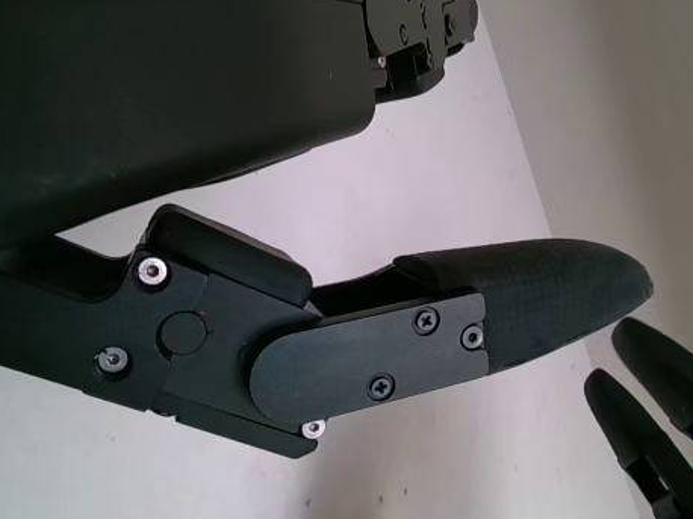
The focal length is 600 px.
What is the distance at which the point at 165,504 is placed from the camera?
0.605 feet

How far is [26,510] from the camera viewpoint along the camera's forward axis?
0.150 meters

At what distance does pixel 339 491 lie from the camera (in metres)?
0.256

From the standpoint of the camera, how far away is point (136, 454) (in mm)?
179
